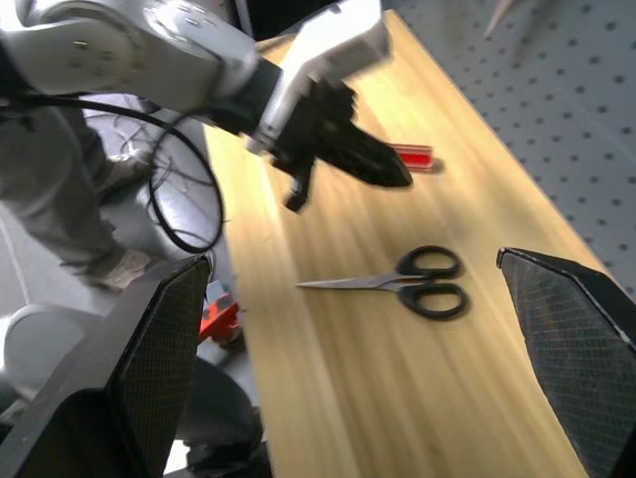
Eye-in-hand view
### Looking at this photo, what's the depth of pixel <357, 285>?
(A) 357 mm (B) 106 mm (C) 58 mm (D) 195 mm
A

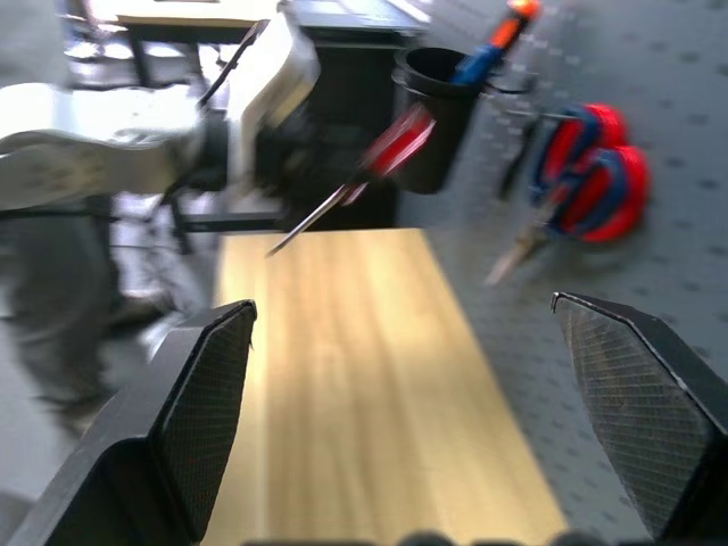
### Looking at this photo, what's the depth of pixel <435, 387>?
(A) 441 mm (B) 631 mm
A

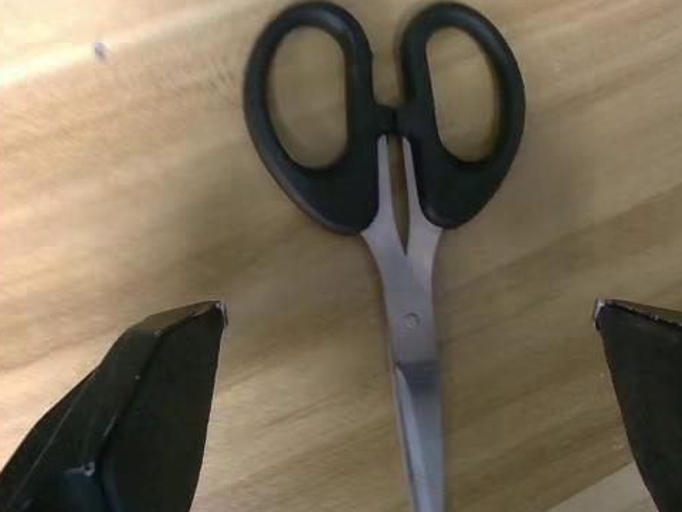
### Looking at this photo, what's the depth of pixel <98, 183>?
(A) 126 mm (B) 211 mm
A

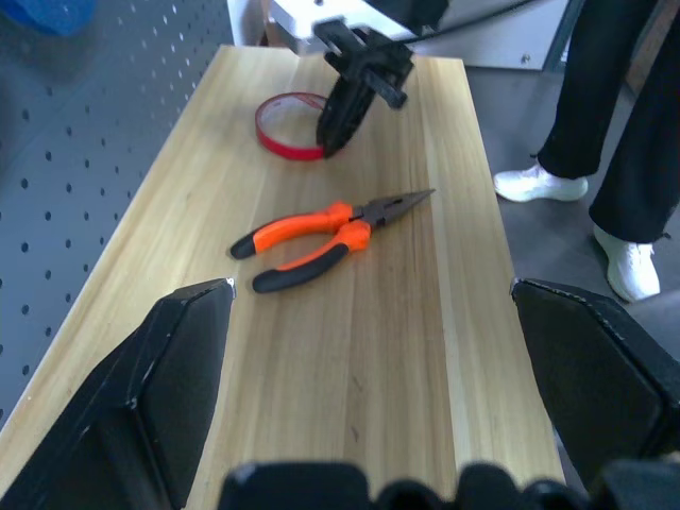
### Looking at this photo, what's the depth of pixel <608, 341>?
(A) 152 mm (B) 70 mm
B

